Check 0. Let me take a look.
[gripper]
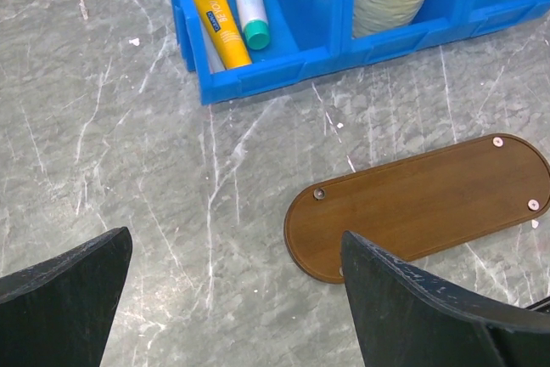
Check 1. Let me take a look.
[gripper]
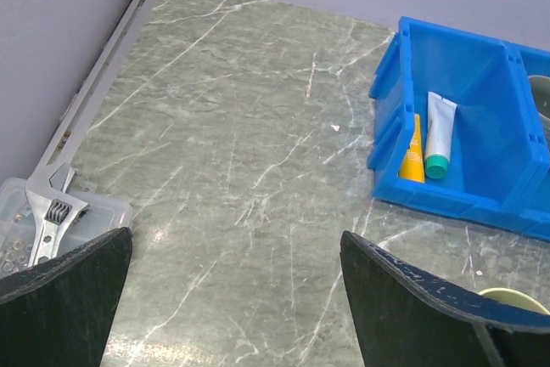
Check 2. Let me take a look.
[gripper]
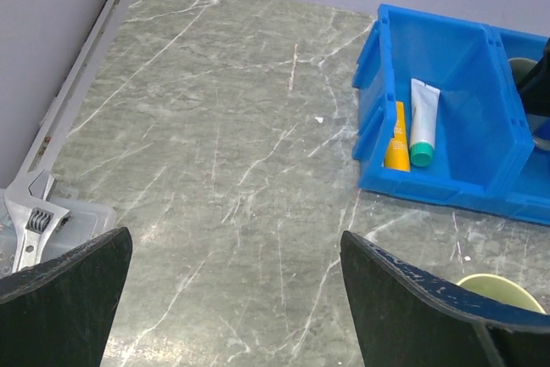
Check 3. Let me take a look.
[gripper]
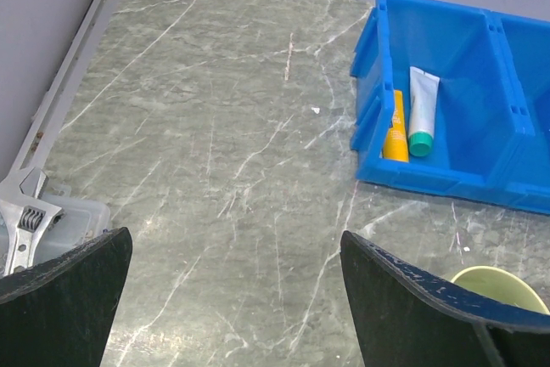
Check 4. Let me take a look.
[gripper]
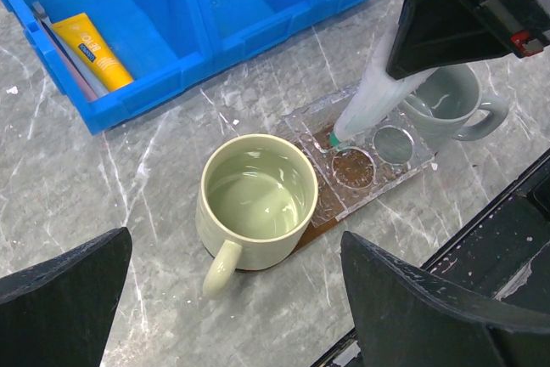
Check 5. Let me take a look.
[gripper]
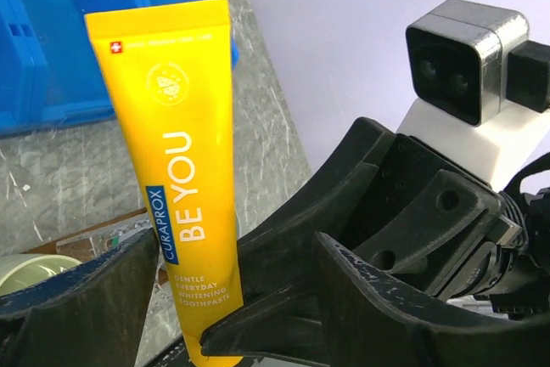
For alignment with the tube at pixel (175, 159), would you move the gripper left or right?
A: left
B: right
A: left
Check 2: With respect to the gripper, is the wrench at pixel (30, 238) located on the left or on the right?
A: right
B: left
B: left
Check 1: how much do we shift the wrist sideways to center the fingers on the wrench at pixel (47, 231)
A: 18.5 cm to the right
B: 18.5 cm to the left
B: 18.5 cm to the left
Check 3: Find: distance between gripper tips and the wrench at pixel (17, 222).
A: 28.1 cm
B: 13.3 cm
A: 28.1 cm
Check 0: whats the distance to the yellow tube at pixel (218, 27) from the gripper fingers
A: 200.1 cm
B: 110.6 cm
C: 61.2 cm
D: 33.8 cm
D: 33.8 cm
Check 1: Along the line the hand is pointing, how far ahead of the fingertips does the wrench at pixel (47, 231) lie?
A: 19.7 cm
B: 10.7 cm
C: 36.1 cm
B: 10.7 cm
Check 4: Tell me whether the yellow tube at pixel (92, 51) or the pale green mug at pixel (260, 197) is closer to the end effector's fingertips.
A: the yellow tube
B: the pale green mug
B: the pale green mug
